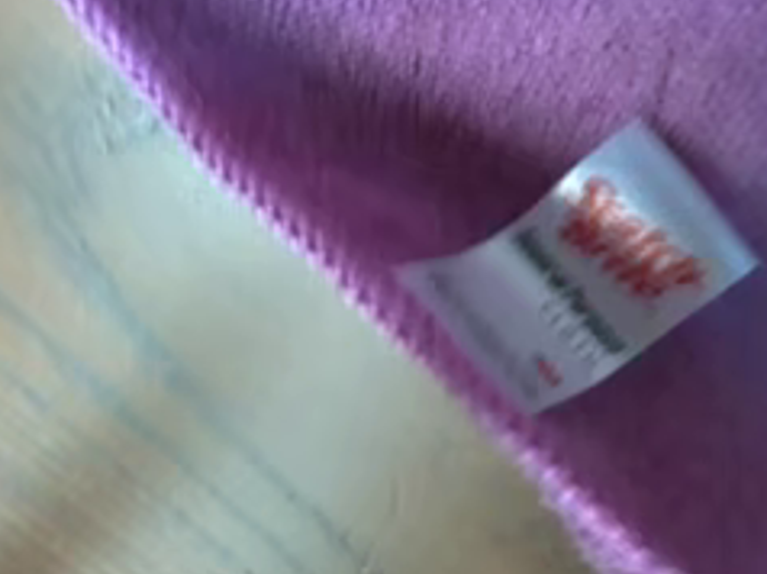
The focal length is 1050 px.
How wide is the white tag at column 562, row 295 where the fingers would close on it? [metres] Approximately 0.020 m.
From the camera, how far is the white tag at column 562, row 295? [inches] Approximately 4.5 in.
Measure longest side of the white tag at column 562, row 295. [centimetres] Approximately 3.1 cm.
